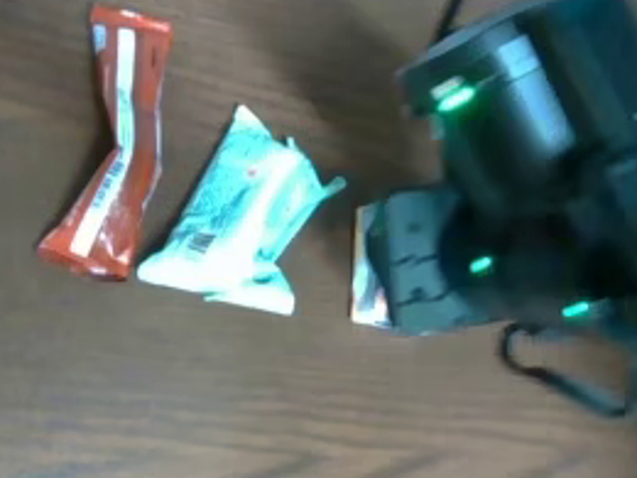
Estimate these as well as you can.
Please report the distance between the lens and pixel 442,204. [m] 0.371
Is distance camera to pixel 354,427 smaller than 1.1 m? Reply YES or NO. YES
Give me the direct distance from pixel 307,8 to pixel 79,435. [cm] 31.5
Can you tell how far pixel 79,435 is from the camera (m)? 0.407
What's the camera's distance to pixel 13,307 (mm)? 411
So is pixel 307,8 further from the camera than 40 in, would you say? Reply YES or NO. NO
